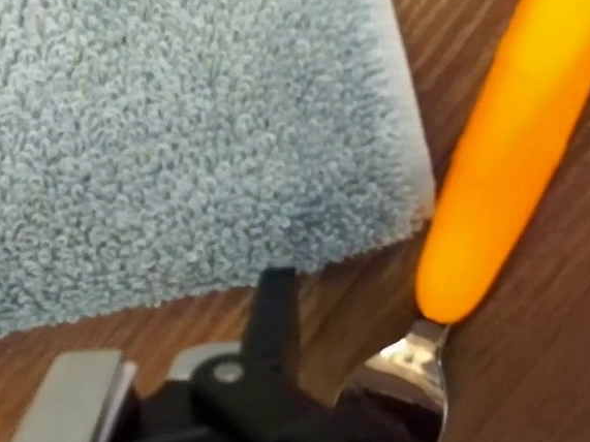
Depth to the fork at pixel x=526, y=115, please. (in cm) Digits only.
15.6
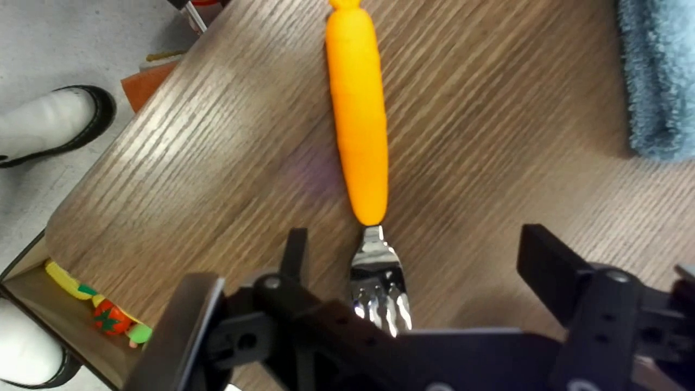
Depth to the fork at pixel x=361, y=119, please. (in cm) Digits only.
16.7
